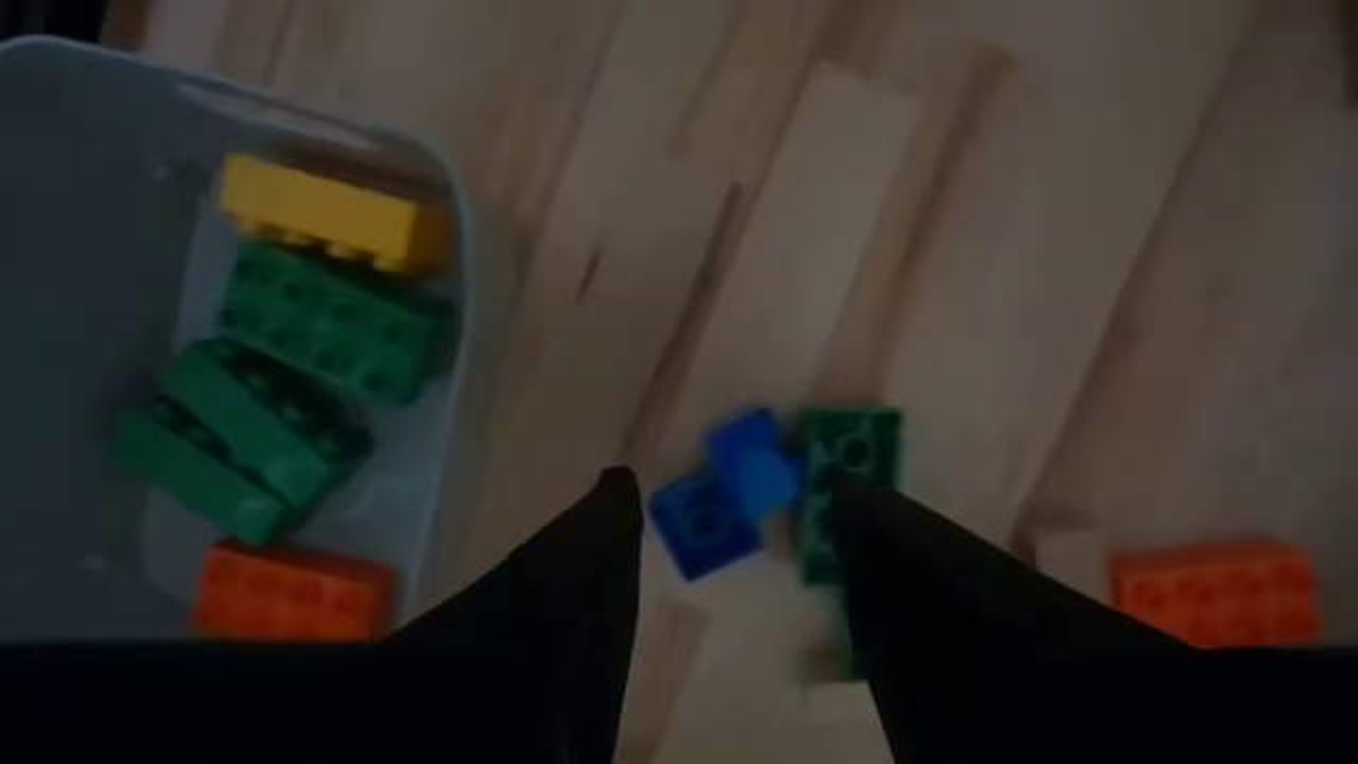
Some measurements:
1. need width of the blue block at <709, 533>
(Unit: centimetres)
2.9 centimetres.
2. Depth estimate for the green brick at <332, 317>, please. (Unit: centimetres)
21.1 centimetres.
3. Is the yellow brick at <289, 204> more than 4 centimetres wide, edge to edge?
No.
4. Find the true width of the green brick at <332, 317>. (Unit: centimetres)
3.8 centimetres.
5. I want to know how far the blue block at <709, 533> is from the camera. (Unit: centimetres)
23.6 centimetres.
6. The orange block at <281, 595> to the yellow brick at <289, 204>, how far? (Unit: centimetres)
13.8 centimetres.
